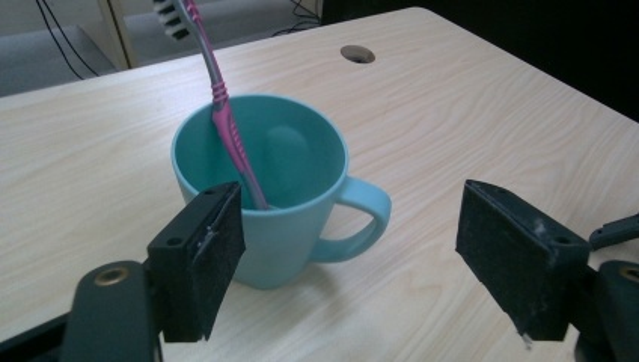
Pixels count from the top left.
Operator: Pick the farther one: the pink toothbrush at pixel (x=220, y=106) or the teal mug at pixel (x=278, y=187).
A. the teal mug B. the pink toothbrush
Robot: A. the teal mug
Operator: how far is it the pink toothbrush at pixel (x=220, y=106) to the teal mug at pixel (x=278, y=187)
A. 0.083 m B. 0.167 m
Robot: A. 0.083 m
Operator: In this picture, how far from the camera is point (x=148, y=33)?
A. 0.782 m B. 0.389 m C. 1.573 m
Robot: C. 1.573 m
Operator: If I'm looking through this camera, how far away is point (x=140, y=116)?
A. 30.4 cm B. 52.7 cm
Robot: A. 30.4 cm
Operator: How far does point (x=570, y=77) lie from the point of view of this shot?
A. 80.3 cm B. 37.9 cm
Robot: A. 80.3 cm
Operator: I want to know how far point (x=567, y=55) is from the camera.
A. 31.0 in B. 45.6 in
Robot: A. 31.0 in
